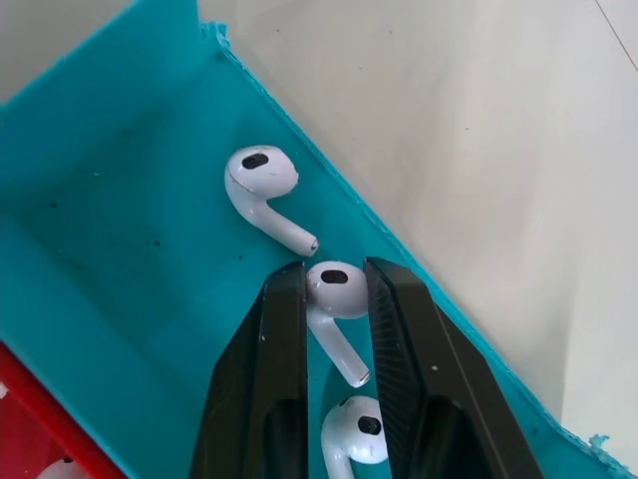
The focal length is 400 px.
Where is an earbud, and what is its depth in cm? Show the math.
Position in the image: (337, 286)
Opposite edges: (336, 261), (338, 370)
Apparent size = √((338 - 336)² + (370 - 261)²) = 109 px
Real size ≈ 2.8 cm
Depth = focal length × real size / apparent size = 400 × 2.8 / 109 = 10.3 cm
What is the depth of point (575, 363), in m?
0.125
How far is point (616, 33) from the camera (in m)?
0.130
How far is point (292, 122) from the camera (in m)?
0.110
